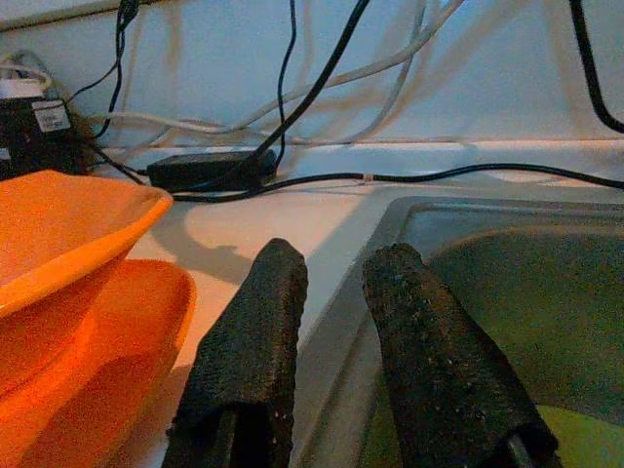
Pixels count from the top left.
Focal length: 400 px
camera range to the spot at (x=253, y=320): 7 centimetres
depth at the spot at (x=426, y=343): 7 centimetres
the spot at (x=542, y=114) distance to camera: 32 centimetres
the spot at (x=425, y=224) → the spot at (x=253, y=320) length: 23 centimetres
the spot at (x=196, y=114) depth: 44 centimetres
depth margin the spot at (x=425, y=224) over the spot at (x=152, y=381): 15 centimetres
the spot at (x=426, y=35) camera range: 28 centimetres
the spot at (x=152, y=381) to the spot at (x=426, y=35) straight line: 27 centimetres
